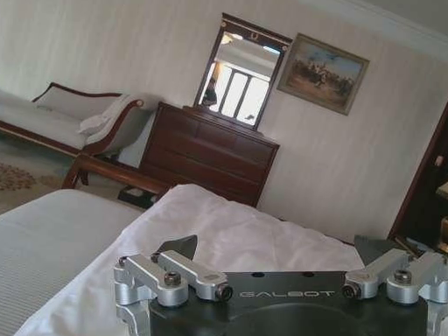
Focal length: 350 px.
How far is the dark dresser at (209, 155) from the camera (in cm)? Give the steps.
Actual size ≈ 111.0 cm
Opposite edges: (149, 135), (266, 174)
Size in pixels = sqrt((266 - 149)^2 + (174 - 135)^2) = 123 px
Distance from the camera = focal length * actual size / size in pixels = 350 * 111.0 / 123 = 315.9 cm
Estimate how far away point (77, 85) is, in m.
3.434
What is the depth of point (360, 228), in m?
3.767
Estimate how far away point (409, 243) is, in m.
2.470
